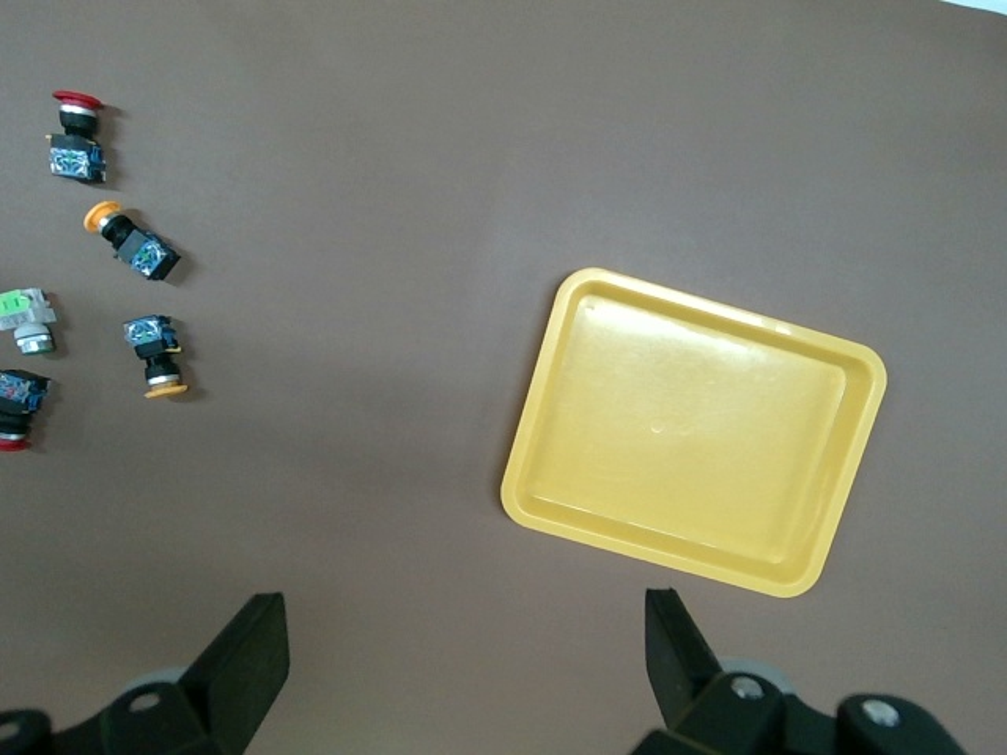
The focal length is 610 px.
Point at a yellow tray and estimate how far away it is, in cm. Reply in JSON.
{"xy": [694, 431], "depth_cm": 62.1}
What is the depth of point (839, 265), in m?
0.601
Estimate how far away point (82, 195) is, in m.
0.607
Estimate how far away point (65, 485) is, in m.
0.637
